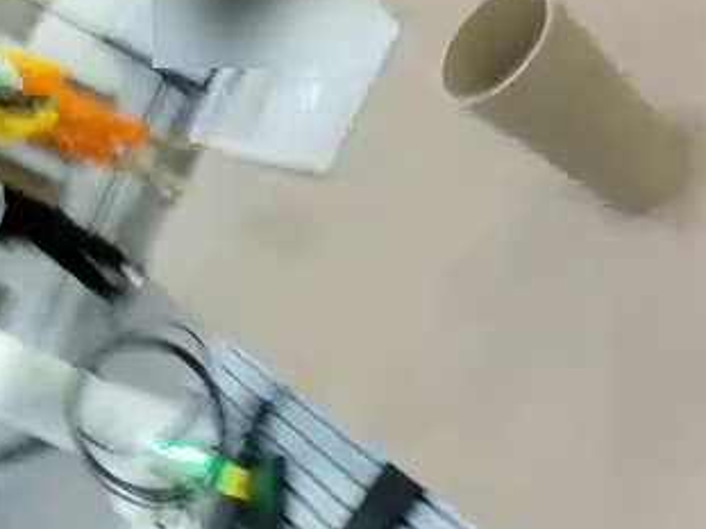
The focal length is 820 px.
Could you work out the distance between the point at (541,518) and the cup at (566,101)? In inches, please. Roughly is fine. Number only.
Answer:
10
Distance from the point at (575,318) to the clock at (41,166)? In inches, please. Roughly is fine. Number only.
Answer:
Not in this picture.
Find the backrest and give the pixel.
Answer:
Not in this picture.
